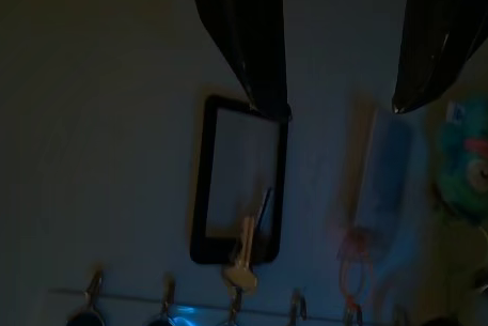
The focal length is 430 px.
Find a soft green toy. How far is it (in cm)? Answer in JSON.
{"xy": [478, 137], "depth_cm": 34.3}
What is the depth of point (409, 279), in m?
0.340
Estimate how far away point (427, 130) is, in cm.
35.4
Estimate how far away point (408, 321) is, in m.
0.337
